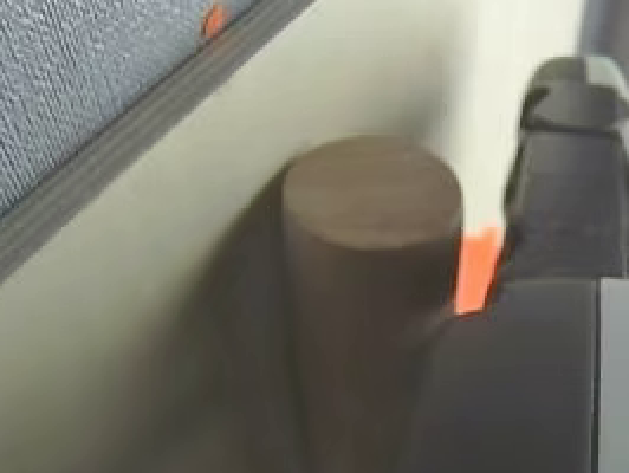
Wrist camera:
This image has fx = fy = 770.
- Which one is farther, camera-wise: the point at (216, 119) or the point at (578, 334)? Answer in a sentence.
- The point at (216, 119) is further away.
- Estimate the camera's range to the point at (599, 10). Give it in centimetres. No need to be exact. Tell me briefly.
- Around 31 cm.
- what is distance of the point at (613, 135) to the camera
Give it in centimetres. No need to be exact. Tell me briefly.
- Somewhere near 10 cm.
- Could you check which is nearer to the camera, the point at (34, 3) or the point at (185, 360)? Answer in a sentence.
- It's the point at (34, 3).
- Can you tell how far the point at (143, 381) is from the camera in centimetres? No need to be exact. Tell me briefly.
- Close to 10 cm.
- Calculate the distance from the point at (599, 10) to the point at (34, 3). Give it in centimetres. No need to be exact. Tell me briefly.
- Roughly 28 cm.
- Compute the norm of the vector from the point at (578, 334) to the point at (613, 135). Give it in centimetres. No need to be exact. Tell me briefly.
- Just about 4 cm.
